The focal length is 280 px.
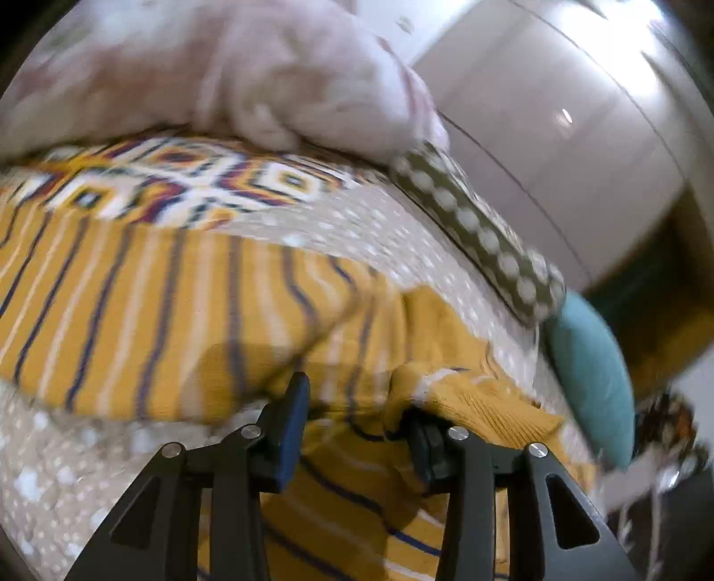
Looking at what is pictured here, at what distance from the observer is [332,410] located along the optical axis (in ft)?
0.41

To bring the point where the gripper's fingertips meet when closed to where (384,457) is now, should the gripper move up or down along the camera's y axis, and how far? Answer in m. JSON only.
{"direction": "down", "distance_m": 0.037}

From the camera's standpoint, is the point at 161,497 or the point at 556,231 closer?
the point at 161,497

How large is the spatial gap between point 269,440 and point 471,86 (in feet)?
7.41

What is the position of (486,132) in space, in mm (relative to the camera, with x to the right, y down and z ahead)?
(950, -1237, 1483)

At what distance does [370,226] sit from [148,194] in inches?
8.57

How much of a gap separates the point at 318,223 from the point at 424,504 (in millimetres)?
221

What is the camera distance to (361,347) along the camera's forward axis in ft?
0.49

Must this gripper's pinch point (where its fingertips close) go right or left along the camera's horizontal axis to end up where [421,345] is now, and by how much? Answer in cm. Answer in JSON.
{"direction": "right", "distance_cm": 4.8}

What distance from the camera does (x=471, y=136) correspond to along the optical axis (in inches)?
61.16

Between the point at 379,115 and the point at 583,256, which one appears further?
the point at 583,256

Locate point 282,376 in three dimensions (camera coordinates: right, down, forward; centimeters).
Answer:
(-3.2, 3.1, 11.9)

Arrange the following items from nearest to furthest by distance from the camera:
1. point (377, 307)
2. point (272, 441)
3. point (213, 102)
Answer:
point (272, 441)
point (377, 307)
point (213, 102)

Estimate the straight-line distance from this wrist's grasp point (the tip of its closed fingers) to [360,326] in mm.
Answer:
39

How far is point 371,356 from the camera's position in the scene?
15.2 centimetres

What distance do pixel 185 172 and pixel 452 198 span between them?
1.294ft

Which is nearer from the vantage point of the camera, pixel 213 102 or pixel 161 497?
pixel 161 497

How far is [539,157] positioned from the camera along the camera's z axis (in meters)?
1.36

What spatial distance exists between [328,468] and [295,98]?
1.243 ft

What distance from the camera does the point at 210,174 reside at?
0.19 m

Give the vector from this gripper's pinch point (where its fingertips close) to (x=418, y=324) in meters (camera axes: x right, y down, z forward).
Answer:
(0.048, -0.024, 0.070)

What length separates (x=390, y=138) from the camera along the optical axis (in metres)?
0.42

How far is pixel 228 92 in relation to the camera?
0.21 m

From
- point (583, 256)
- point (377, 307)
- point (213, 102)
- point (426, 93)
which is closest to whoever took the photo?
point (377, 307)

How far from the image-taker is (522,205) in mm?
1580

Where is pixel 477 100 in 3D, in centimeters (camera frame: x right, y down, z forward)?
(89.3, -148.0, 139.4)

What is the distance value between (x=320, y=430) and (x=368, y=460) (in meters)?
0.03
